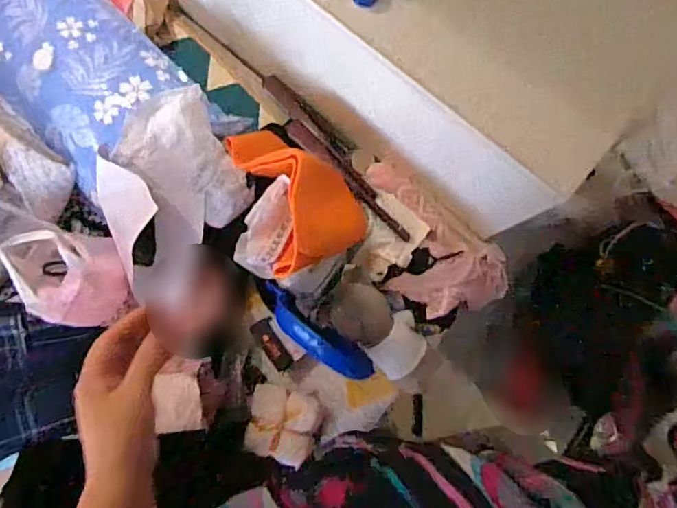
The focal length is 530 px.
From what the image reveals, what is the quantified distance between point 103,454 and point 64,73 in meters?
0.773

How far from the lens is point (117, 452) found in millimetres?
457

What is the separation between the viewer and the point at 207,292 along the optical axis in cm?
100.3

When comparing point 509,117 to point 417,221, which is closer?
point 509,117

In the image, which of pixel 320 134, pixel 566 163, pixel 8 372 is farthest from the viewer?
pixel 320 134

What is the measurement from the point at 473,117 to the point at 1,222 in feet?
2.962

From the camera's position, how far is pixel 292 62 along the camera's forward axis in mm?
1034

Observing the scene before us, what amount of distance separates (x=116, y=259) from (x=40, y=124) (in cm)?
29.3

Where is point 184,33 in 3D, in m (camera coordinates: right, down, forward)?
(-0.329, -0.470, 1.141)

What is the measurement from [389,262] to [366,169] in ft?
0.674

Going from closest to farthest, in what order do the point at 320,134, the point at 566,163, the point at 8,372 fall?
1. the point at 566,163
2. the point at 8,372
3. the point at 320,134

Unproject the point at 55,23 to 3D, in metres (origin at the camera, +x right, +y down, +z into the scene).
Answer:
(-0.509, -0.415, 0.964)

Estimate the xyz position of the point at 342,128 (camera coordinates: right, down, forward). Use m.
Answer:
(0.009, -0.254, 1.078)

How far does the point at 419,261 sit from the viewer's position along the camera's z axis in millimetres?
992

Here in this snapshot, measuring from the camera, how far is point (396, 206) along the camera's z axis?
3.331ft

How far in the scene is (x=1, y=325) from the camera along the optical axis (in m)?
0.905

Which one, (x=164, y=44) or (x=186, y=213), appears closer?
(x=186, y=213)

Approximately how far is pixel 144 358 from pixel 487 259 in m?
0.711

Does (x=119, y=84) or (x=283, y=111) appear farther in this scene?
(x=283, y=111)

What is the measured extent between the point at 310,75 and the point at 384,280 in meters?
0.421

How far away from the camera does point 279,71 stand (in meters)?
1.058

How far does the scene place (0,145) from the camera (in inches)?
37.47

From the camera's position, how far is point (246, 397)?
1.048 metres
